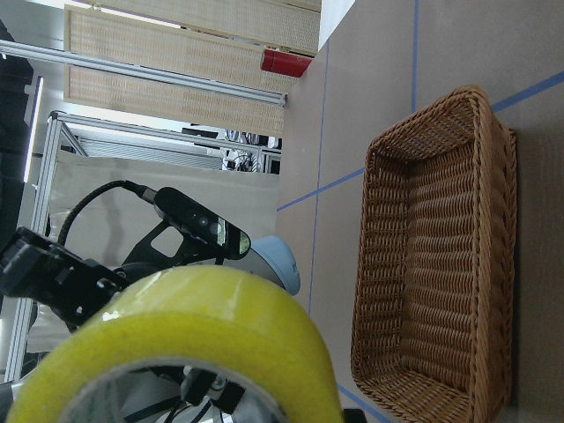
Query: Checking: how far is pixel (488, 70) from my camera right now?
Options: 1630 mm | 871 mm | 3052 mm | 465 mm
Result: 465 mm
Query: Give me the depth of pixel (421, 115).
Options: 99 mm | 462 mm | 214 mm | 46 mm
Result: 462 mm
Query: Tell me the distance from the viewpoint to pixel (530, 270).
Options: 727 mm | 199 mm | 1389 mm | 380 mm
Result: 380 mm
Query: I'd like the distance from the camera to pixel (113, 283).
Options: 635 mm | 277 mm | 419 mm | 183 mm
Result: 277 mm
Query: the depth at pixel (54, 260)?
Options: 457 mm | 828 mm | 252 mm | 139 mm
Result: 252 mm
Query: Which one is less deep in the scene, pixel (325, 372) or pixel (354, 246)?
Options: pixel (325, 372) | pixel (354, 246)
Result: pixel (325, 372)
